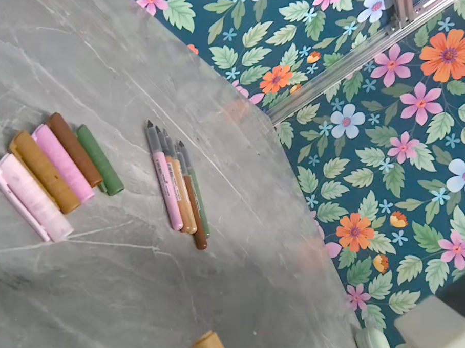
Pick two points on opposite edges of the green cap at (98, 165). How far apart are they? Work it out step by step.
True size ~ 5.7 cm
Edges: (77, 128), (115, 193)
Apparent size = sqrt((115 - 77)**2 + (193 - 128)**2) = 75 px
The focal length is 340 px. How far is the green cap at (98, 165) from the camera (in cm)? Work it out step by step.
Depth = focal length * true size / apparent size = 340 * 5.7 / 75 = 25.8 cm
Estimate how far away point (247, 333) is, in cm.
36.1
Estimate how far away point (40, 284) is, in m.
0.202
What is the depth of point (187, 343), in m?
0.280
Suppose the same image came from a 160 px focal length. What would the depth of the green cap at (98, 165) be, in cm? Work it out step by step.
Depth = focal length * true size / apparent size = 160 * 5.7 / 75 = 12.2 cm
